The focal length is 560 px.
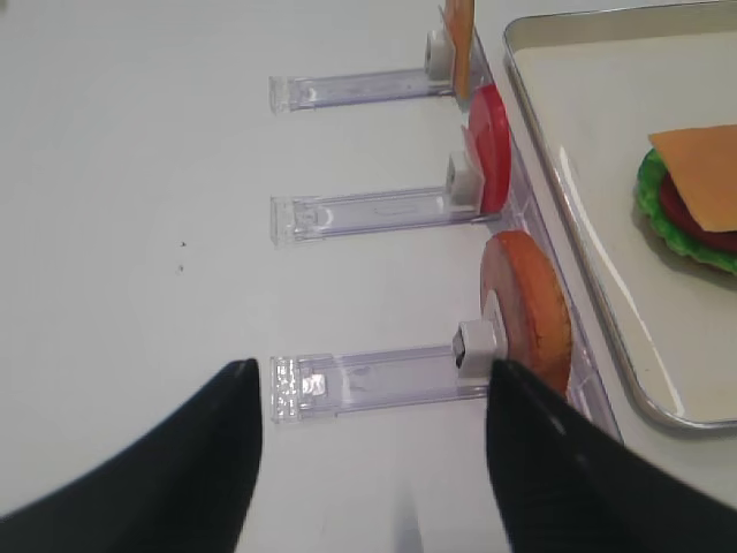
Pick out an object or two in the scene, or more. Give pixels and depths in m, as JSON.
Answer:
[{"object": "tomato slice", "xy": [489, 151], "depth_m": 0.352}]

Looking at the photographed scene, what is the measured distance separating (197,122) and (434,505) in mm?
341

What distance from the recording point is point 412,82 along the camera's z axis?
48.2 centimetres

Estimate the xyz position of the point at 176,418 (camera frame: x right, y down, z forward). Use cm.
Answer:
(-3.1, 2.7, 9.1)

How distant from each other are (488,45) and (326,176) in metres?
0.21

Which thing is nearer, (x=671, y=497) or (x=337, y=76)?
(x=671, y=497)

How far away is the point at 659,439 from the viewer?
1.014ft

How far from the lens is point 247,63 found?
508mm

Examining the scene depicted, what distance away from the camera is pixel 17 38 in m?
0.55

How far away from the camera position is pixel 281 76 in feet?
1.62

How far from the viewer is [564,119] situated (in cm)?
45.1

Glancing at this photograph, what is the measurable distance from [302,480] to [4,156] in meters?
0.36

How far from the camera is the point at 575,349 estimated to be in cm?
33.8

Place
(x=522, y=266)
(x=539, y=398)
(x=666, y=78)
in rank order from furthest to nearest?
(x=666, y=78)
(x=522, y=266)
(x=539, y=398)

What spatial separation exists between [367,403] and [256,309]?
9.6 cm

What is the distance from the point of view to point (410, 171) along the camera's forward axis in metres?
0.42

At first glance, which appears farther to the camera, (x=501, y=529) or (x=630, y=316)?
(x=630, y=316)

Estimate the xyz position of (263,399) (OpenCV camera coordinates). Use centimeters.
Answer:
(-6.2, 8.6, 32.8)
